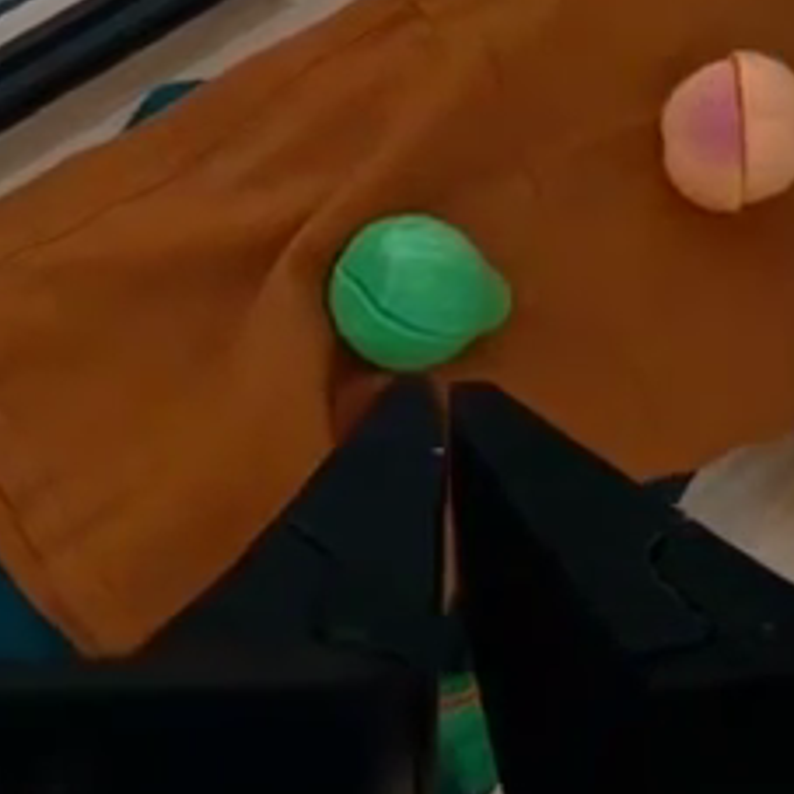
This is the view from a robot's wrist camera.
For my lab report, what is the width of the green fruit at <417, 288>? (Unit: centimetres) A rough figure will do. The width across the green fruit at <417, 288> works out to 5 centimeters.
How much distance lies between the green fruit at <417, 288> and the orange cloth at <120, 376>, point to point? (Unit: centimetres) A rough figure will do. Going straight from the green fruit at <417, 288> to the orange cloth at <120, 376> covers 10 centimeters.
